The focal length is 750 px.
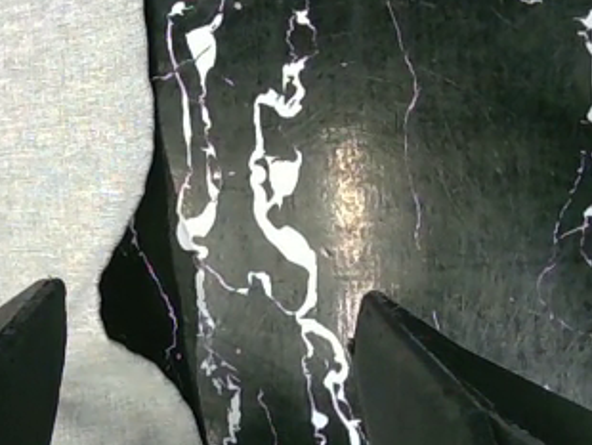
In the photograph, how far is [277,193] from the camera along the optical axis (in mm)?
294

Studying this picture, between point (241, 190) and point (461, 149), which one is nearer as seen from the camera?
point (461, 149)

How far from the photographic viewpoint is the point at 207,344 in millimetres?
322

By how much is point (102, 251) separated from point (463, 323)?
0.539 ft

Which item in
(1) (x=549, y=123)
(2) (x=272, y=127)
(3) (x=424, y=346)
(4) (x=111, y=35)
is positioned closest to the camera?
(3) (x=424, y=346)

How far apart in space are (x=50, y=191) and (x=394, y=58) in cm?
17.8

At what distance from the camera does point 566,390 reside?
0.846ft

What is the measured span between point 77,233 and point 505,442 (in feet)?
0.963

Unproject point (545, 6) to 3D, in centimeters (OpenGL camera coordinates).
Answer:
(7.7, 6.7, -24.0)

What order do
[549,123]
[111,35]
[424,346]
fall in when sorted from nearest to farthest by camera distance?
[424,346] → [549,123] → [111,35]

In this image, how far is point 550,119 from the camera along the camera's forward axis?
0.805 feet

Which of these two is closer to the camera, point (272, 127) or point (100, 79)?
point (272, 127)

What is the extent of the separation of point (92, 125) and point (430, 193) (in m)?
0.155

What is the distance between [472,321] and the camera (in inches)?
10.56

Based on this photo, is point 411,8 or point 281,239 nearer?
point 411,8

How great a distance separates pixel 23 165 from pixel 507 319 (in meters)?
0.231

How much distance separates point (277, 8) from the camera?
28.1 cm

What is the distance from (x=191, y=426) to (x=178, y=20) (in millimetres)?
177

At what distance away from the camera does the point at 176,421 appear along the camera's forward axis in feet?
1.100

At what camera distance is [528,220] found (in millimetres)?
254

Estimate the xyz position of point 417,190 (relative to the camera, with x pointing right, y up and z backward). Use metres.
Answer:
(0.042, 0.012, -0.269)

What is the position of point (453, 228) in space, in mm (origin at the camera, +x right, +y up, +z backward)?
(53, -2, -265)

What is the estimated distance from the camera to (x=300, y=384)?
0.304 meters
